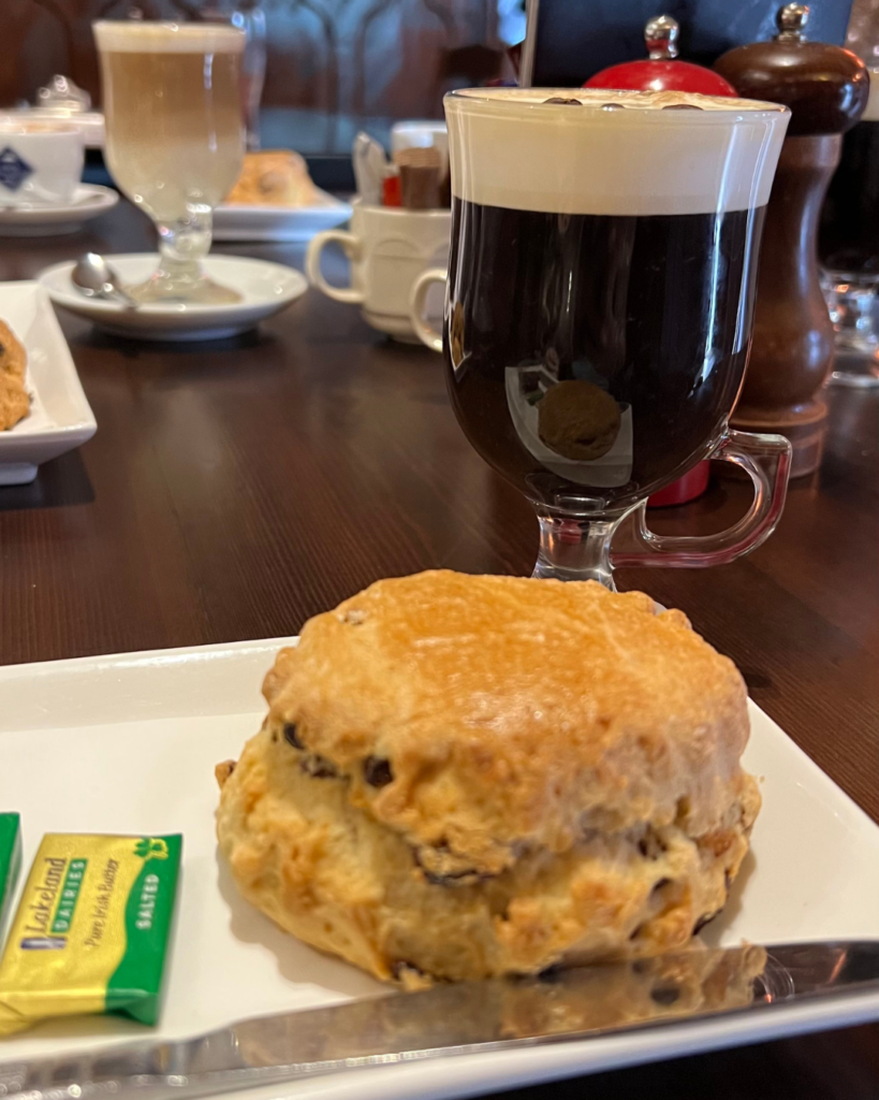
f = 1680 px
How far is the white rectangular plate at pixel [278, 220] from me, looking through this camera (inches)? Leave out the unit.
Answer: 44.1
Pick the nearer of the spot at pixel [691, 719] and the white cup at pixel [384, 262].
Answer: spot at pixel [691, 719]
Compare the spot at pixel [206, 778] with the white saucer at pixel [180, 316]: which one is closer to the camera?
Answer: spot at pixel [206, 778]
The spot at pixel [679, 352] nearer to the lens than the spot at pixel [812, 888]?
Answer: No
